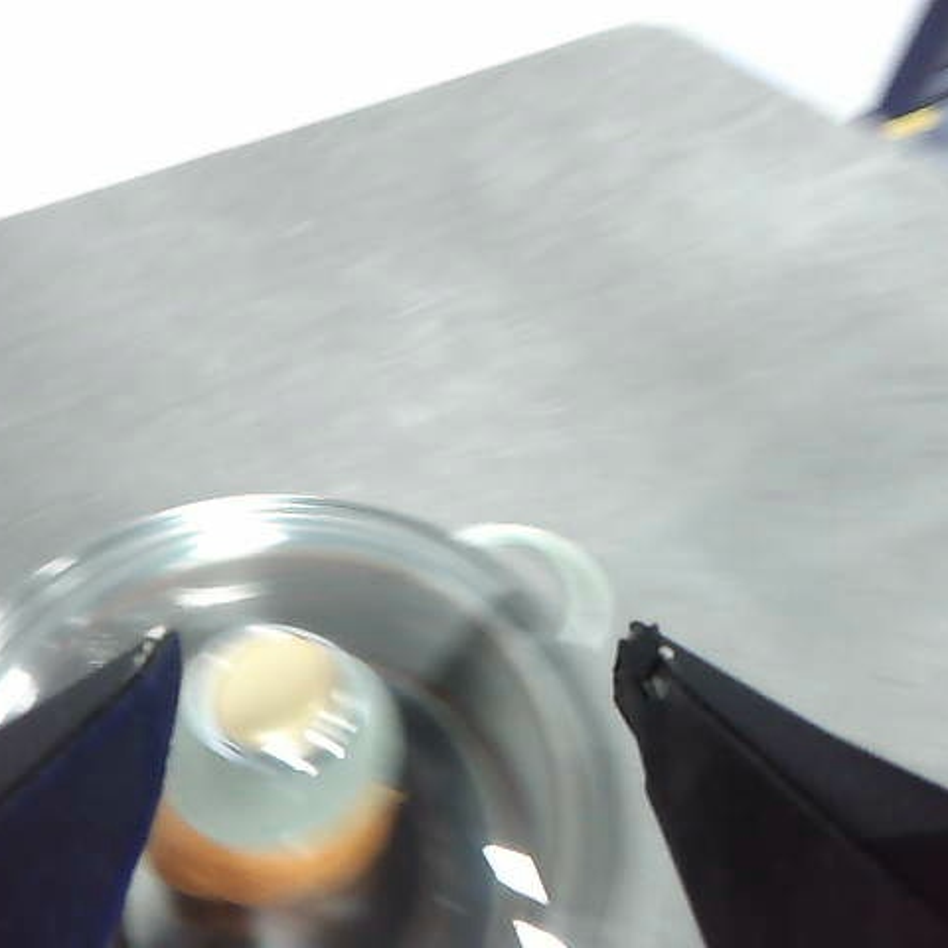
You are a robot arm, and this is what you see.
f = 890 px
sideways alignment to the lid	Right 0.032 metres.
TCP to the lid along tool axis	0.198 metres.
